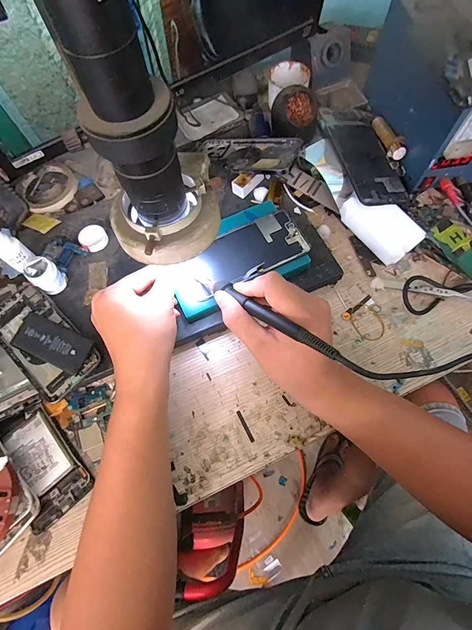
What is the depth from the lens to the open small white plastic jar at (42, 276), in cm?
39.3
